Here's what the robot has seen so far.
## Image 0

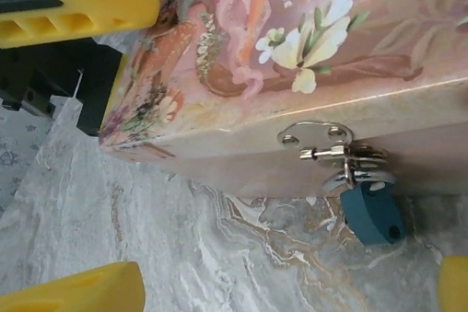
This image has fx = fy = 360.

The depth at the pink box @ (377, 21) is 8.4 centimeters.
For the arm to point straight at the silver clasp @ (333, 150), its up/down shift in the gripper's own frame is 2.6 centimeters up.
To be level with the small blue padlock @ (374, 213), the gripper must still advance 3.0 centimeters.
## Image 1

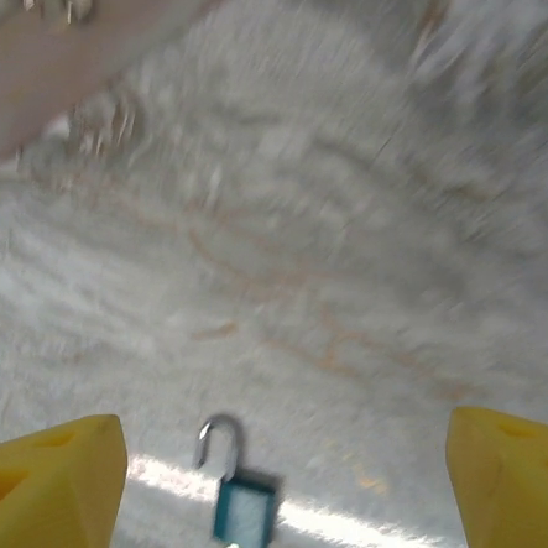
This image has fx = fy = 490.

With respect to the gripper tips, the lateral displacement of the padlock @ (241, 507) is 1.8 centimeters left.
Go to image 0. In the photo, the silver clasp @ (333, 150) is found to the right of the gripper.
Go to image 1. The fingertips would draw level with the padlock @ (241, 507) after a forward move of 6.7 centimeters.
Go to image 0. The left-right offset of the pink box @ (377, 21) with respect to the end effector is 2.0 centimeters right.
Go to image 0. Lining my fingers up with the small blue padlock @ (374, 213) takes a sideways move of 2.9 centimeters right.
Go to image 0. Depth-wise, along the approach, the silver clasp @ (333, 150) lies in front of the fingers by 2.1 centimeters.
